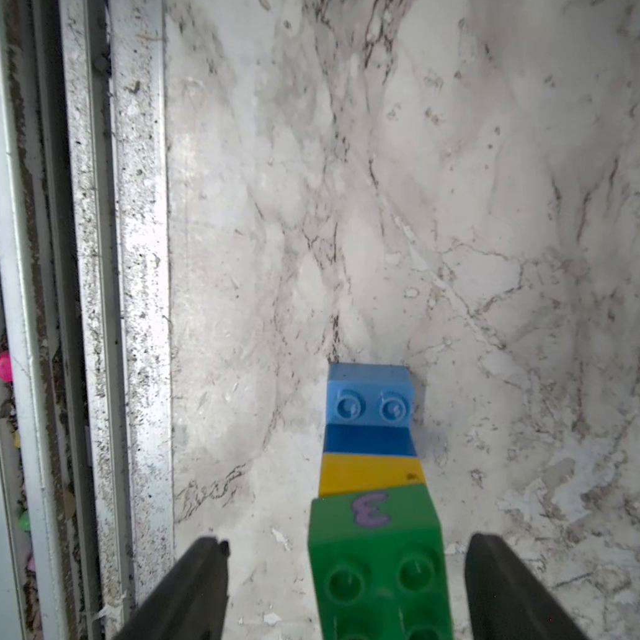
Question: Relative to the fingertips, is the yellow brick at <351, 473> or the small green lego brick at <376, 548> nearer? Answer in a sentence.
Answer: Between the yellow brick at <351, 473> and the small green lego brick at <376, 548>, my fingertips are closest to the small green lego brick.

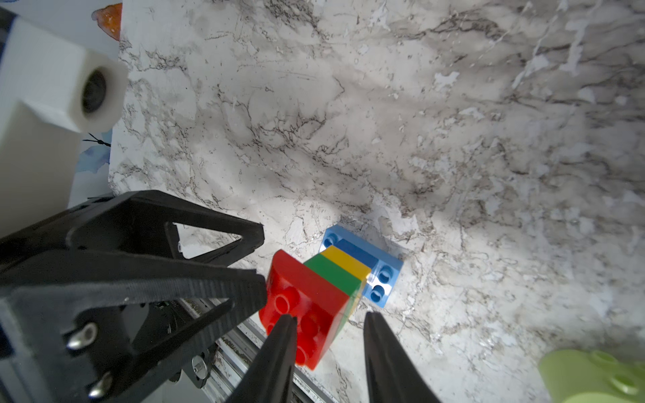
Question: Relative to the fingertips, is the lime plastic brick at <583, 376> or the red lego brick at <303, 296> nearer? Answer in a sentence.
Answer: Between the lime plastic brick at <583, 376> and the red lego brick at <303, 296>, my fingertips are closest to the red lego brick.

